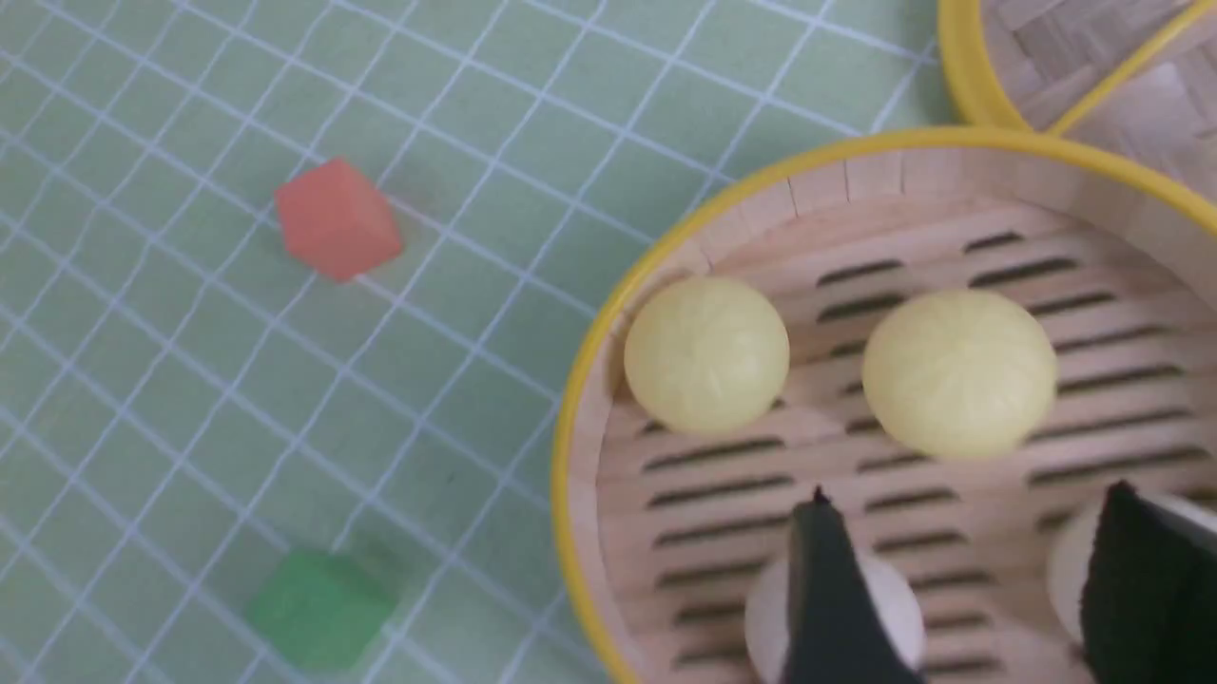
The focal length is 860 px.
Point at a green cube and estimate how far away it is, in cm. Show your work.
Pixel: (318, 609)
Edge pixels: (274, 572), (366, 649)
Span in the image = √((366 - 274)² + (649 - 572)²) = 120 px
Actual span ≈ 4.7 cm
Distance = focal length · actual span / span in the image = 860 · 4.7 / 120 = 33.7 cm
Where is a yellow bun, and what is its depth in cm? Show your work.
Pixel: (707, 345)
Edge pixels: (625, 355), (788, 355)
Span in the image = 788 - 625 = 163 px
Actual span ≈ 5.3 cm
Distance = focal length · actual span / span in the image = 860 · 5.3 / 163 = 28.0 cm
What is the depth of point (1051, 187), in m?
0.269
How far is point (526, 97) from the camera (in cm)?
39.2
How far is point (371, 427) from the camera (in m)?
0.376
